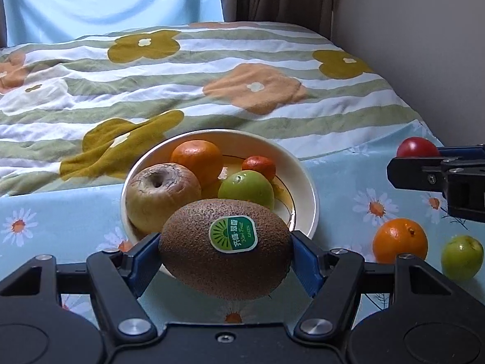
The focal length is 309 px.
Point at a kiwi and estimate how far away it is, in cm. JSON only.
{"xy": [226, 249], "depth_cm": 12.2}
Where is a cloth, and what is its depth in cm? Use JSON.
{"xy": [350, 179], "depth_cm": 37.4}
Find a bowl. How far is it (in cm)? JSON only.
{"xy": [302, 189], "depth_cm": 32.7}
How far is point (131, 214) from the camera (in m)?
0.268
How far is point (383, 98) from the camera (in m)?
0.795
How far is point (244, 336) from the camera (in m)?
0.061
